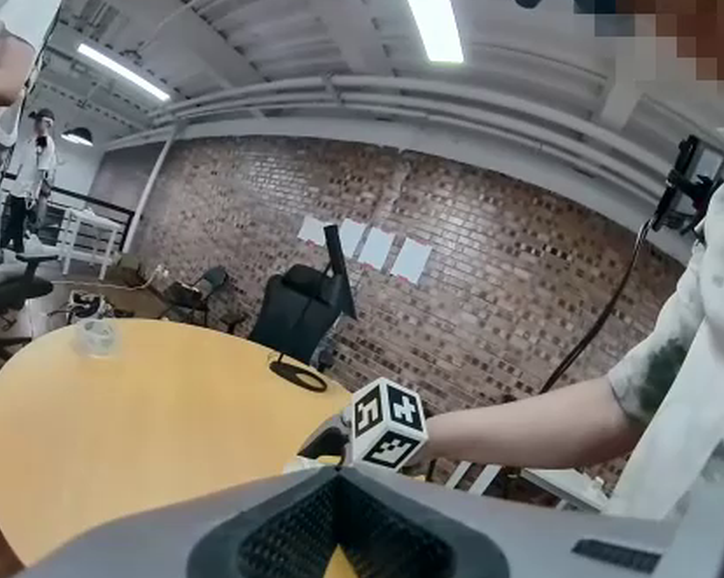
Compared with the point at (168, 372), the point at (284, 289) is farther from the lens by 3.8 feet.
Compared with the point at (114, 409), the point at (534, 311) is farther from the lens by 4.2 feet.
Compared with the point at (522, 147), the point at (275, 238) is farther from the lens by 2.2 feet.
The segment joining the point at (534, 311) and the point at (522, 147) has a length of 3.9 feet.
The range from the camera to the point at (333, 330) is 6.7 feet.
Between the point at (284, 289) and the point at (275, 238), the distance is 3.2 feet.
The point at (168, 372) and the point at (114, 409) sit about 0.7 feet from each other.
